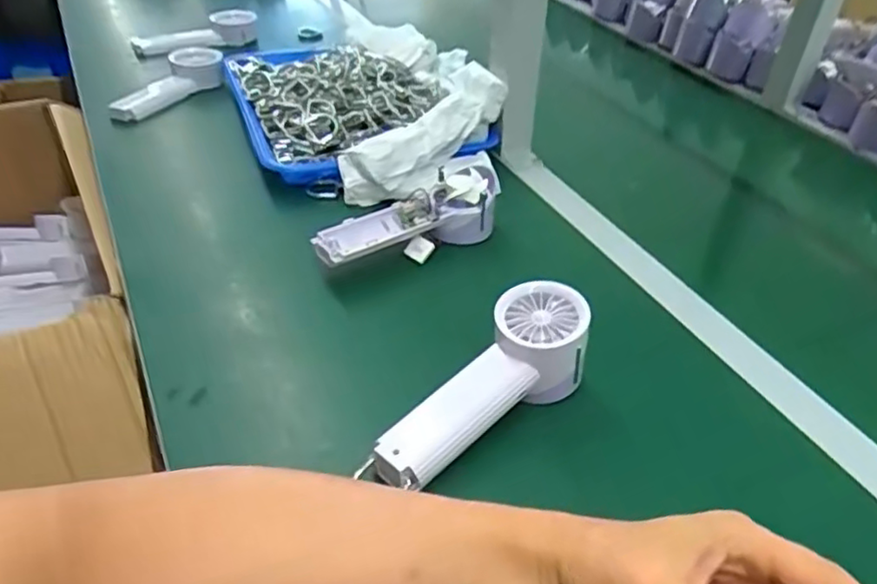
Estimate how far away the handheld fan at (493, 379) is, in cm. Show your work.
Edges: (580, 292), (409, 490)
Real span ~ 17.3 cm
Apparent span = sqrt((580 - 409)**2 + (490 - 292)**2) = 262 px
Focal length ~ 650 px
Distance = focal length * real span / apparent span = 650 * 17.3 / 262 = 42.9 cm
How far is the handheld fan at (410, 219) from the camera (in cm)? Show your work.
Edges: (327, 267), (497, 176)
Real span ~ 17.2 cm
Apparent span = sqrt((497 - 327)**2 + (267 - 176)**2) = 193 px
Distance = focal length * real span / apparent span = 650 * 17.2 / 193 = 57.9 cm
